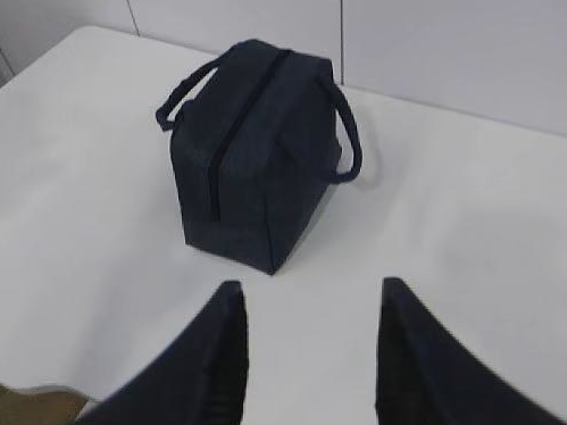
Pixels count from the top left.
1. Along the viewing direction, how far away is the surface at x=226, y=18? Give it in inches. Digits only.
35.6
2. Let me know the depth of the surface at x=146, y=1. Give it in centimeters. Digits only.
96.4
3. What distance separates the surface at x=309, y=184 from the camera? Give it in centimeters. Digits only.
63.4
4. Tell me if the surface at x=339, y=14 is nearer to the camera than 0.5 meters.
no
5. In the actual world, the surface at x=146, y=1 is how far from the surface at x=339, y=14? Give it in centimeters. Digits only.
36.5
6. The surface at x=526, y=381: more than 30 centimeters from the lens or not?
yes
